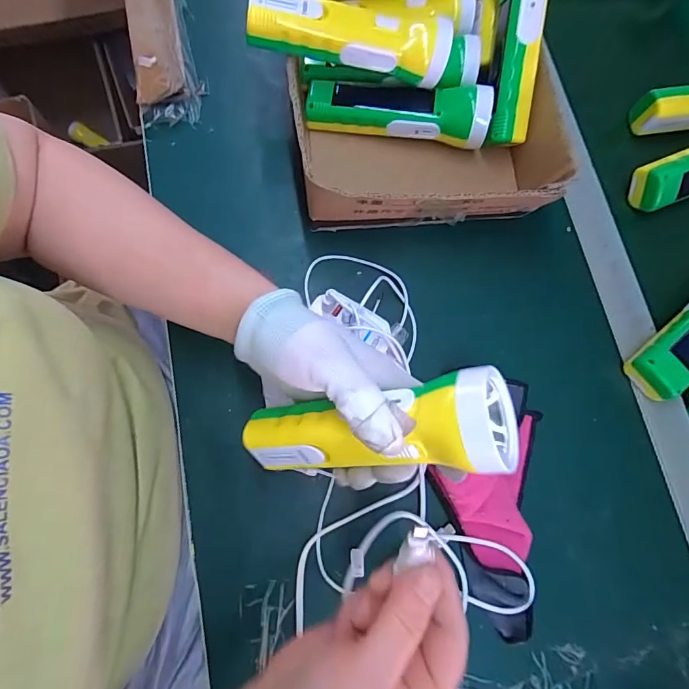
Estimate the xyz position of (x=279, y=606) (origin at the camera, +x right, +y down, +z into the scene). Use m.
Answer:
(-0.052, 0.202, 0.343)

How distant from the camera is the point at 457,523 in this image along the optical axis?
0.360 m

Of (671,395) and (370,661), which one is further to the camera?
(671,395)

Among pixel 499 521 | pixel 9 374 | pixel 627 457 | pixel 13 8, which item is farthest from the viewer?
pixel 13 8

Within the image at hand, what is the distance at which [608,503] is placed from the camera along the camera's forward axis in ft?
1.263

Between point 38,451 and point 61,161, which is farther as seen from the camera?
point 61,161

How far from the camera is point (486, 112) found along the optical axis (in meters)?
0.389

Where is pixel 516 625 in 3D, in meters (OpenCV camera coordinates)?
(0.129, 0.212, 0.349)

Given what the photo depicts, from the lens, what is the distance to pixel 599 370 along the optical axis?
1.368ft

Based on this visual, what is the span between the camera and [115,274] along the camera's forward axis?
29.2 centimetres

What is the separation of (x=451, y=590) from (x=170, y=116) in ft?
1.521

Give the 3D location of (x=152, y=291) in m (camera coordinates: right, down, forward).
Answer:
(-0.133, -0.036, 0.289)

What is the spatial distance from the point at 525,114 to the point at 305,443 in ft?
1.186

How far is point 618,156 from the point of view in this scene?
0.510 metres

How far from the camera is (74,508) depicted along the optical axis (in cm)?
22.4

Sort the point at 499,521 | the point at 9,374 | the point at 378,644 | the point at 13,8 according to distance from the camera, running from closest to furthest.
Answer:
1. the point at 9,374
2. the point at 378,644
3. the point at 499,521
4. the point at 13,8

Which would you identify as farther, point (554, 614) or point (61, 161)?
point (554, 614)

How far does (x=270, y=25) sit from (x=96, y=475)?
1.136ft

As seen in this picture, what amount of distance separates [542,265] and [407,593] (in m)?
0.326

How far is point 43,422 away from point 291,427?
0.443 feet

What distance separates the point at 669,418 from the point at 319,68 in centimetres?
44.4

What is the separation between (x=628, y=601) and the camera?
14.46 inches

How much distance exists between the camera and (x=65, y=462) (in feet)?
0.735
